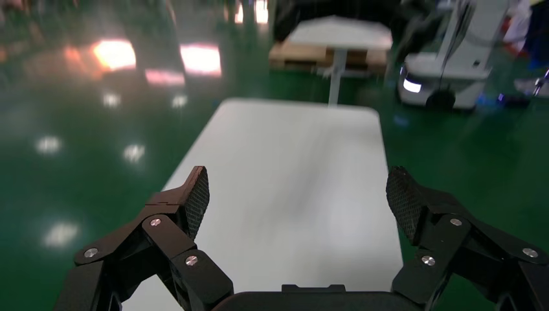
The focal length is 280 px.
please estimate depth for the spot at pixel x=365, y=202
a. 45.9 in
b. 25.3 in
b
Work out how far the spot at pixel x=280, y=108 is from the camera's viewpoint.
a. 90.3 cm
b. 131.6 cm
a
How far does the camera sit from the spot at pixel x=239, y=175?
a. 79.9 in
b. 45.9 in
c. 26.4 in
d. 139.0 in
c
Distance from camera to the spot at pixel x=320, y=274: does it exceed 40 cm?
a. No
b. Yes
b
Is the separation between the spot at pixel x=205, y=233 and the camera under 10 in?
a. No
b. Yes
a
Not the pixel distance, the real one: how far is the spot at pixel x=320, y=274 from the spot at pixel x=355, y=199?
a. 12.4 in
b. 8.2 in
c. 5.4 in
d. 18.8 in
b
